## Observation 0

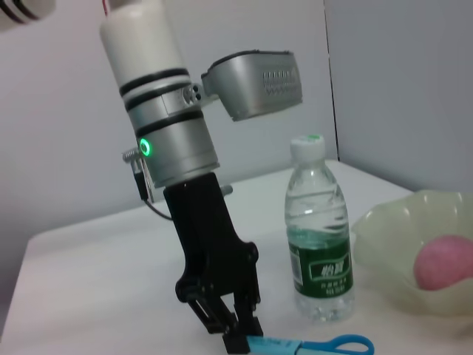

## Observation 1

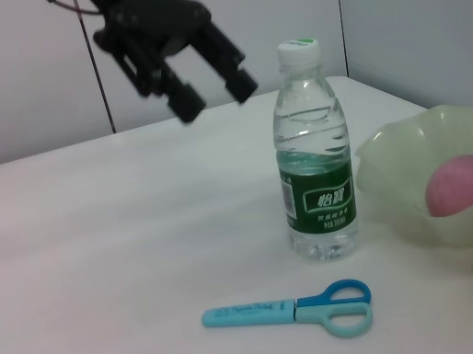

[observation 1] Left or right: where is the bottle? right
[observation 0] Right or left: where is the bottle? right
